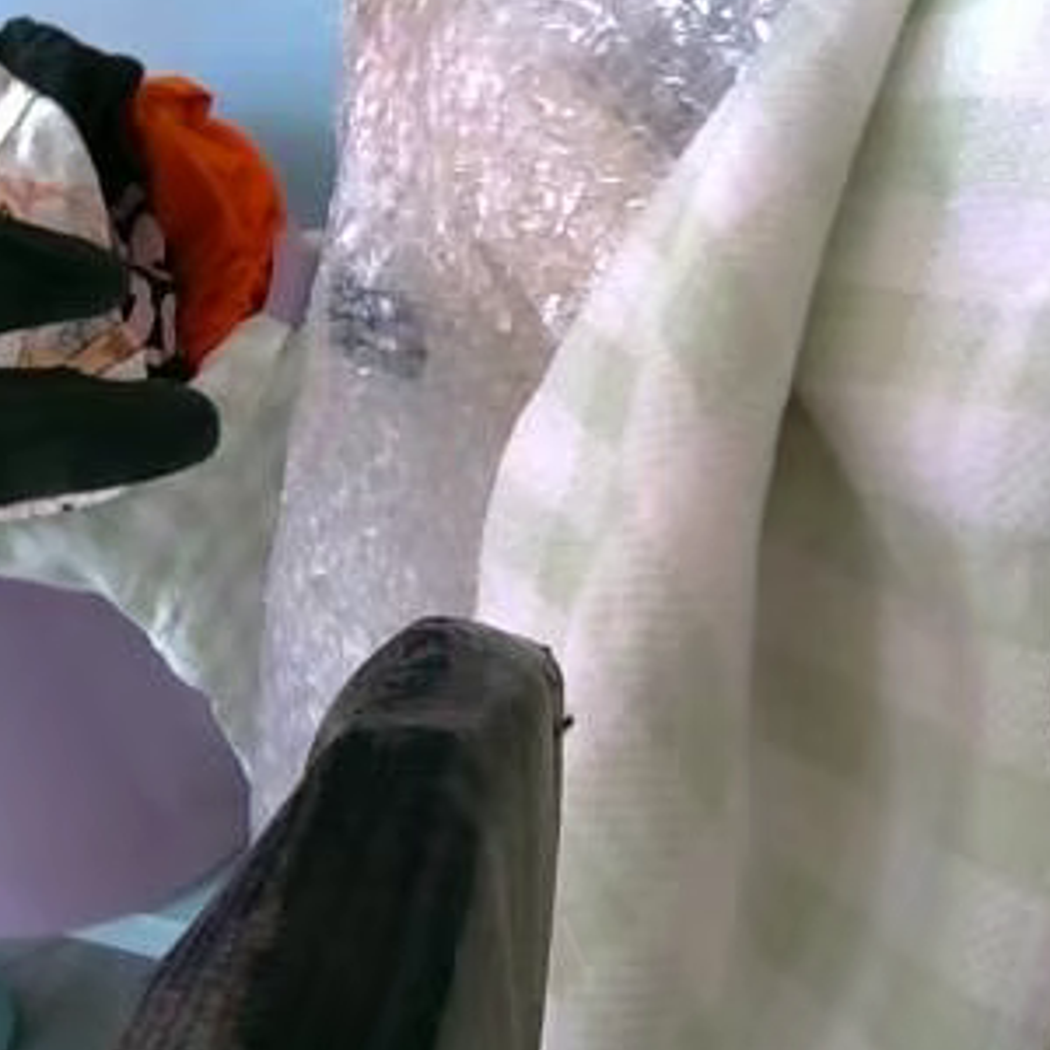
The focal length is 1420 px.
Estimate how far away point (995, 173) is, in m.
0.157
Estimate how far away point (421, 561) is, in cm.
26.4
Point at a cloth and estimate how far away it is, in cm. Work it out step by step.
Pixel: (218, 204)
Endpoints: (161, 223), (278, 198)
Span in the image = sqrt((278 - 161)**2 + (223 - 198)**2) = 120 px
Physical span ~ 4.7 cm
Distance = focal length * physical span / span in the image = 1420 * 4.7 / 120 = 55.6 cm
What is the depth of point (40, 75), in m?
0.513
